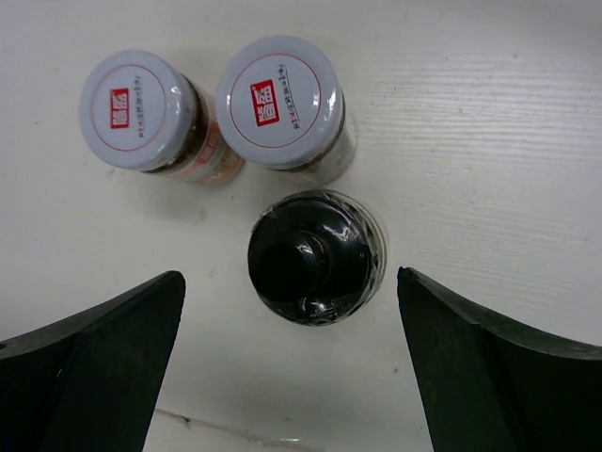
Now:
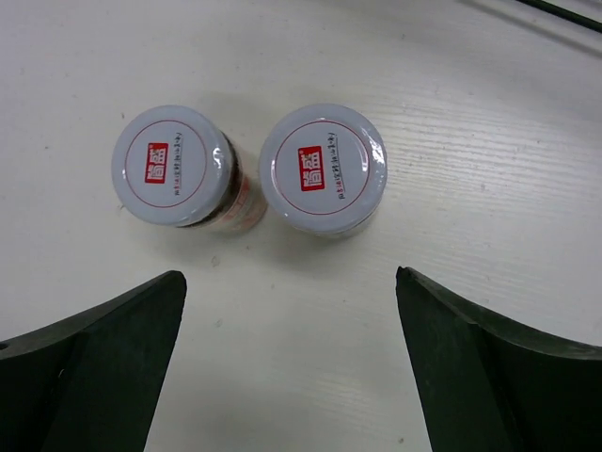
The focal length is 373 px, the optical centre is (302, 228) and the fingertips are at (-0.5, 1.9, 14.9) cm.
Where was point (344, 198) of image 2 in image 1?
[299, 127]
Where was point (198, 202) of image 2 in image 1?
[162, 142]
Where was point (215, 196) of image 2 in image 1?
[178, 135]
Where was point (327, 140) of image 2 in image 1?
[278, 72]
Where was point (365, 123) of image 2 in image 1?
[315, 52]
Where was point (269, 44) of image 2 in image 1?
out of view
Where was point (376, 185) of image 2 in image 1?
[329, 110]
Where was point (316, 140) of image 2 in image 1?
[267, 74]
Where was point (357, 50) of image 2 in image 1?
out of view
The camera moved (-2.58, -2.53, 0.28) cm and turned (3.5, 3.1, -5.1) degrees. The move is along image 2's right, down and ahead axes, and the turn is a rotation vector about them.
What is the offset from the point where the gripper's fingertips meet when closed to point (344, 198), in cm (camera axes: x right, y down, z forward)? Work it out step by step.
Same point in image 1: (299, 127)
Lens distortion: small
With the camera's turn undone = (299, 127) rotated by (-3.5, -3.1, 5.1) degrees = (287, 150)
Shift in x = 287 - 344 = -57 px
Pixels from centre = 287 - 302 = -15 px
Depth = (focal length * move right - pixels from centre * move ahead) / shift = (373 * (-2.58) - (-15) * 0.28) / (-57) = (-962.34 - (-4.2)) / (-57) = -958.14 / (-57) = 16.8 cm
Right of the camera = (x - centre x) * depth / focal length = (344 - 302) * 16.8 / 373 = 1.9 cm
Down from the camera = (y - centre y) * depth / focal length = (198 - 228) * 16.8 / 373 = -1.4 cm
Offset = (right, down, depth) - fingertips = (1.9, -1.4, 16.8) - (-0.5, 1.9, 14.9) = (2.4, -3.3, 1.9) cm
Between the fingers? no
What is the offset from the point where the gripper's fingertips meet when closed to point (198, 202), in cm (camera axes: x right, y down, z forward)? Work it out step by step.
Same point in image 1: (162, 142)
Lens distortion: small
With the camera's turn undone = (162, 142) rotated by (-3.5, -3.1, 5.1) degrees = (148, 151)
Shift in y = 151 - 202 = -51 px
Pixels from centre = 151 - 228 = -77 px
Depth = (focal length * move down - pixels from centre * move ahead) / shift = (373 * (-2.53) - (-77) * 0.28) / (-51) = (-943.69 - (-21.56)) / (-51) = -922.13 / (-51) = 18.1 cm
Right of the camera = (x - centre x) * depth / focal length = (198 - 302) * 18.1 / 373 = -5.0 cm
Down from the camera = (y - centre y) * depth / focal length = (202 - 228) * 18.1 / 373 = -1.3 cm
Offset = (right, down, depth) - fingertips = (-5.0, -1.3, 18.1) - (-0.5, 1.9, 14.9) = (-4.5, -3.2, 3.2) cm
Between the fingers? no
